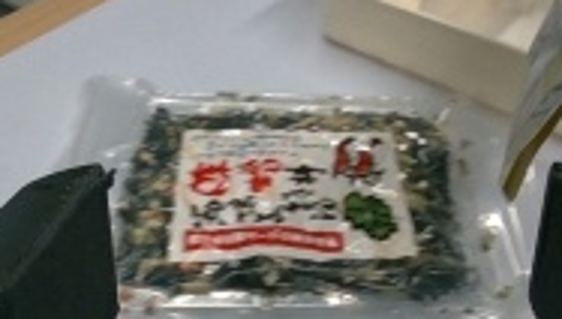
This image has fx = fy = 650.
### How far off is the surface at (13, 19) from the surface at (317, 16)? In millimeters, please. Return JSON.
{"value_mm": 236}

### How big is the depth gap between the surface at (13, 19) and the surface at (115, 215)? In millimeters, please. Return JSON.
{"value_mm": 195}

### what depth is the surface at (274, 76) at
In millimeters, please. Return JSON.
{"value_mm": 449}

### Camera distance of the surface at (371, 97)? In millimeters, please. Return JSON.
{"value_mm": 408}

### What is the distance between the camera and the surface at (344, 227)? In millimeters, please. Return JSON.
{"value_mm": 323}

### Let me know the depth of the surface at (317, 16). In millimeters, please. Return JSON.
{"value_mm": 512}

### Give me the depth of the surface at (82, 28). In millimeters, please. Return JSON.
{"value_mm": 491}

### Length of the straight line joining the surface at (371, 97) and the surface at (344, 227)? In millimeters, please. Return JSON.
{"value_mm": 114}

